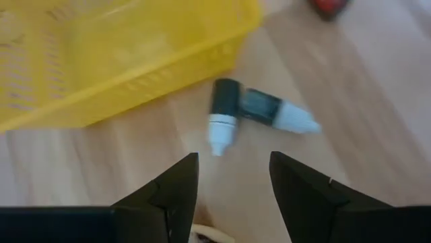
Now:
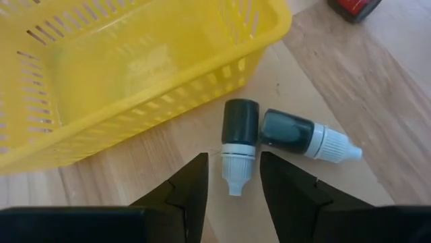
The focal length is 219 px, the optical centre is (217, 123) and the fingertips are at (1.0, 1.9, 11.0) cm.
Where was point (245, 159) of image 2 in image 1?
[227, 126]
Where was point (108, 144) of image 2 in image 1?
[115, 111]
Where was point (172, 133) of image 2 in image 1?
[170, 104]
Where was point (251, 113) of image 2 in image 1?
[233, 91]
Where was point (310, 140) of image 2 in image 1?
[278, 115]
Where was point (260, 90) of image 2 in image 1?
[245, 72]
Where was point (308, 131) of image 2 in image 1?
[277, 107]
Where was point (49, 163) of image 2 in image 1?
[65, 124]
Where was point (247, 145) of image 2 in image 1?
[229, 116]
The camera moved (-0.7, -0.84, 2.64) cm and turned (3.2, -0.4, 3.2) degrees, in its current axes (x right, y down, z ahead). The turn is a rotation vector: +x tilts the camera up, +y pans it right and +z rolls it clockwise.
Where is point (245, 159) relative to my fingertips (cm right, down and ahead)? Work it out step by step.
Match in image 1: (227, 126)
Lens distortion: small
With the camera's turn undone = (227, 126) rotated by (-3.2, 0.4, -3.2) degrees = (229, 138)
Shift in y = 138 − 159 = -21 px
Pixels from centre = 138 − 123 = 15 px
Depth = (focal length × move down − pixels from centre × move ahead) / shift = (219 × (-0.84) − 15 × 2.64) / (-21) = (-183.96 − 39.6) / (-21) = -223.56 / (-21) = 10.6 cm
Right of the camera = (x − centre x) × depth / focal length = (245 − 217) × 10.6 / 219 = 1.4 cm
Down from the camera = (y − centre y) × depth / focal length = (159 − 123) × 10.6 / 219 = 1.7 cm
From the fingertips = (right, down, depth) − fingertips = (1.4, 1.7, 10.6) − (1.0, 1.9, 11.0) = (0.4, -0.2, -0.4) cm
Between the fingers? yes
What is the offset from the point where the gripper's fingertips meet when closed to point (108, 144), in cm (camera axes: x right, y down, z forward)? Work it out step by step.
Match in image 1: (115, 111)
Lens distortion: small
With the camera's turn undone = (115, 111) rotated by (-3.2, 0.4, -3.2) degrees = (117, 129)
Shift in y = 129 − 144 = -15 px
Pixels from centre = 129 − 123 = 6 px
Depth = (focal length × move down − pixels from centre × move ahead) / shift = (219 × (-0.84) − 6 × 2.64) / (-15) = (-183.96 − 15.84) / (-15) = -199.8 / (-15) = 13.3 cm
Right of the camera = (x − centre x) × depth / focal length = (108 − 217) × 13.3 / 219 = -6.6 cm
Down from the camera = (y − centre y) × depth / focal length = (144 − 123) × 13.3 / 219 = 1.3 cm
From the fingertips = (right, down, depth) − fingertips = (-6.6, 1.3, 13.3) − (1.0, 1.9, 11.0) = (-7.6, -0.6, 2.3) cm
Between the fingers? no
